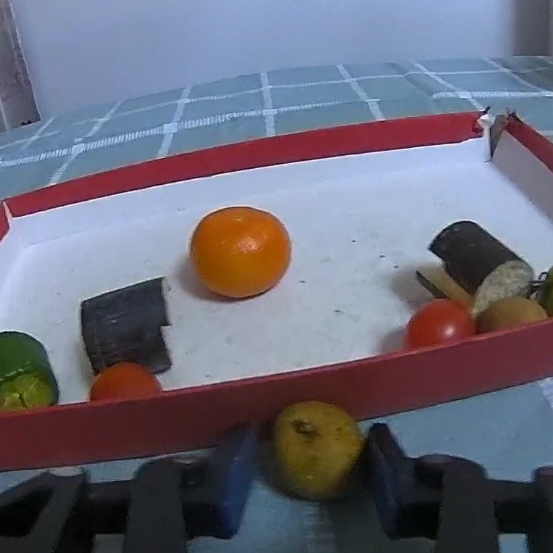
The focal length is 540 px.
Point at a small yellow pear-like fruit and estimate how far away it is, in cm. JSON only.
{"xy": [314, 448], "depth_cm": 13.7}
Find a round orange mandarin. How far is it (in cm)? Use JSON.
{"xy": [240, 252], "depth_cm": 22.0}
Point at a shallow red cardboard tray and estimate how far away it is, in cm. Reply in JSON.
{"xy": [472, 361], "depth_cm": 16.4}
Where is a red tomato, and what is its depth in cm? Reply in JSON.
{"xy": [438, 325], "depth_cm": 18.0}
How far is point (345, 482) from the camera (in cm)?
14.0
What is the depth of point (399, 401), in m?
0.17
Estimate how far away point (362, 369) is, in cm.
15.5
